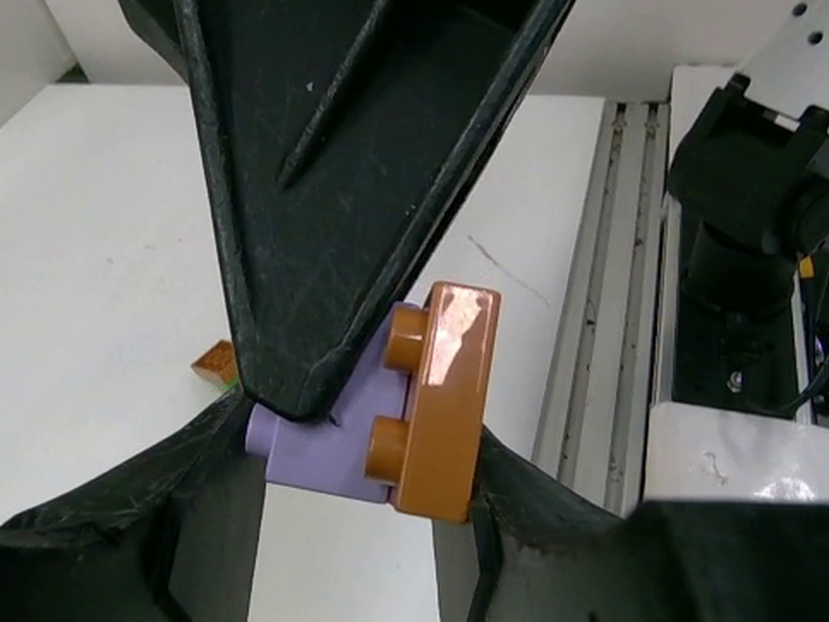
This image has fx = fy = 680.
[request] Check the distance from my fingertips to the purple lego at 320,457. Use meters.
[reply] Something like 0.048 meters.
